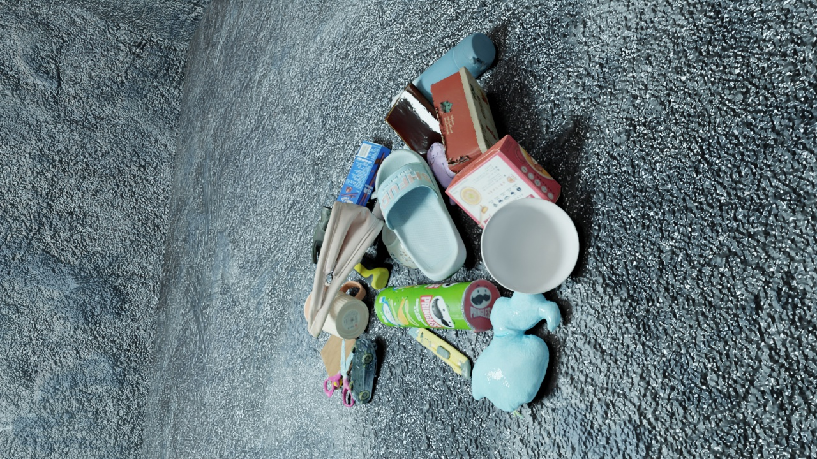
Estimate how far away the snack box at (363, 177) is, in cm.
119.1
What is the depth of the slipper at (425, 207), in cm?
91.8
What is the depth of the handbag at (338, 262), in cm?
101.8
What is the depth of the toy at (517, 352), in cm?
74.7
